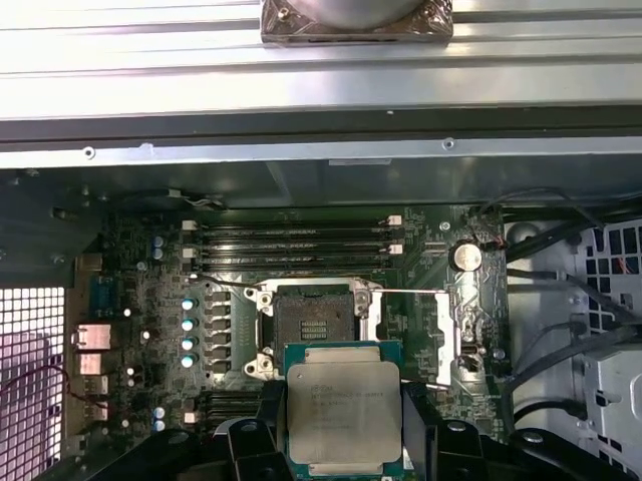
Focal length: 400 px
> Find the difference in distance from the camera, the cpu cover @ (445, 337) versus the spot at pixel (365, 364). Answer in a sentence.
The cpu cover @ (445, 337) sits deeper in the scene than the spot at pixel (365, 364), by 90 millimeters.
